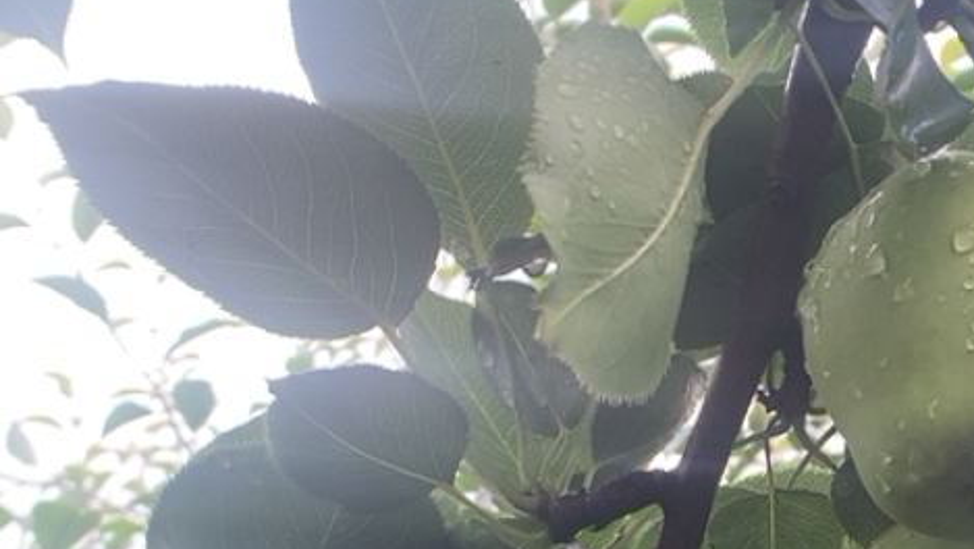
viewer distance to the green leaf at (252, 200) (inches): 19.1
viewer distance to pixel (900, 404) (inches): 18.0
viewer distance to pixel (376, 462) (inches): 19.8
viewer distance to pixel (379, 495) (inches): 20.0
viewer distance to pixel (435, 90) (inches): 20.2
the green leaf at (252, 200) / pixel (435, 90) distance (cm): 5.1
